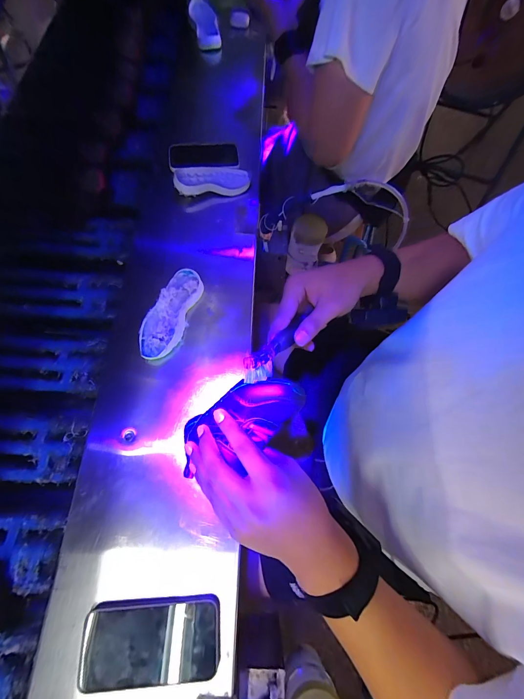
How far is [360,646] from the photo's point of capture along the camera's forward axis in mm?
261

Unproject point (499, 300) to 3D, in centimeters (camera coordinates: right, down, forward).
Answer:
(21.0, -4.3, 26.3)

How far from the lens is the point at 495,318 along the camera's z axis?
25.8cm

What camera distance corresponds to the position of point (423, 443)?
0.30 metres

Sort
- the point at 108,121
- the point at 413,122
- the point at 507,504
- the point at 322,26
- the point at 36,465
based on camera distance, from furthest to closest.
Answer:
the point at 108,121, the point at 413,122, the point at 36,465, the point at 322,26, the point at 507,504

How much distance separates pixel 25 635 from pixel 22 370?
393mm

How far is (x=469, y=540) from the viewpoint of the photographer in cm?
23.9

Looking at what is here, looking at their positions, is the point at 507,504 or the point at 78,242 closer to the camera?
the point at 507,504

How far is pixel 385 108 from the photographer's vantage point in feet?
1.66

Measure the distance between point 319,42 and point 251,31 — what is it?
2.752ft

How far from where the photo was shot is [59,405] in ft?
1.68

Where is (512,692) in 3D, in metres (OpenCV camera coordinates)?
(0.184, 0.252, 0.218)

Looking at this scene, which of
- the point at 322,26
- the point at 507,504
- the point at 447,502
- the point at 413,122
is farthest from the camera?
the point at 413,122

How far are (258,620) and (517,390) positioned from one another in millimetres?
578

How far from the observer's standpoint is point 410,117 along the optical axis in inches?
22.22

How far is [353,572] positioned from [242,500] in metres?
0.12

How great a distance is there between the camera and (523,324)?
234mm

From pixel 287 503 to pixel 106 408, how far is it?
0.39 m

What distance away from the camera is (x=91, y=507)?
417 millimetres

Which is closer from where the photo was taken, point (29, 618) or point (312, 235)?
point (29, 618)

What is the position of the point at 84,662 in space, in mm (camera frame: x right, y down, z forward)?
(-209, 369, 352)

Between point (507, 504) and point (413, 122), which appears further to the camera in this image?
point (413, 122)

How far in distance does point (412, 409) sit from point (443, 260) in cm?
21.0
